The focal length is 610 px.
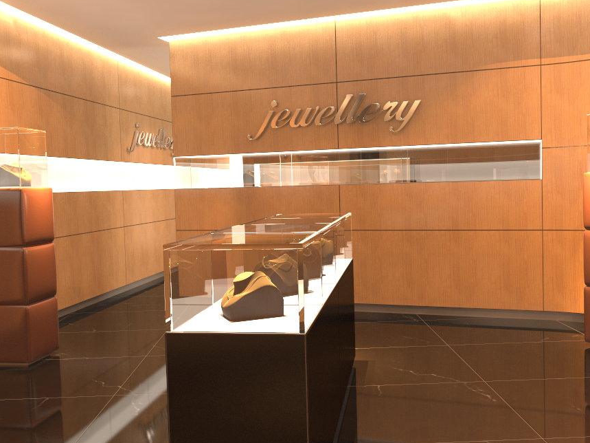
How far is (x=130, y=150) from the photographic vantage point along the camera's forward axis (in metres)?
8.82

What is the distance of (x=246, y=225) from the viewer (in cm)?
365

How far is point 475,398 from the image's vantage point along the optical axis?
4.08 m

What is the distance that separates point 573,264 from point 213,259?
4703mm

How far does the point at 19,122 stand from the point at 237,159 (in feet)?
7.84

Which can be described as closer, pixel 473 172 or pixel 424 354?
pixel 424 354

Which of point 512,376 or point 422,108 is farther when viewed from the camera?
point 422,108

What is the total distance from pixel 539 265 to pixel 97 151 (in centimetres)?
554

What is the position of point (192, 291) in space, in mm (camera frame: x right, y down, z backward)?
(-431, 294, -2583)

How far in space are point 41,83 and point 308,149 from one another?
9.96 ft

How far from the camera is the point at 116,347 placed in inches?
224

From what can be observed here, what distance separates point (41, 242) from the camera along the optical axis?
5.34m

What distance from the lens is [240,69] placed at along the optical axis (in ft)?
23.7

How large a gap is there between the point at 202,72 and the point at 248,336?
5.44m

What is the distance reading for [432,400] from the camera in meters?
4.08

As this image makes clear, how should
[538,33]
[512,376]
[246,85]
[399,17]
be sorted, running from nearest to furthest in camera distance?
[512,376] → [538,33] → [399,17] → [246,85]

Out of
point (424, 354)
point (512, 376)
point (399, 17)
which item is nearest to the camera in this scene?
point (512, 376)

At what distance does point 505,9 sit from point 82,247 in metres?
5.56

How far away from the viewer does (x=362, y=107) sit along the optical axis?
6728mm

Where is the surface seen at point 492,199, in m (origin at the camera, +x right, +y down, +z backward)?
(2.06, -0.23, -6.31)

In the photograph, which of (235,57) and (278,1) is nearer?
(278,1)

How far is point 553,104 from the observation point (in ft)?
19.8

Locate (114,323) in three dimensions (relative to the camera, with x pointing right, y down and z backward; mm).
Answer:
(-1975, 1115, -6726)
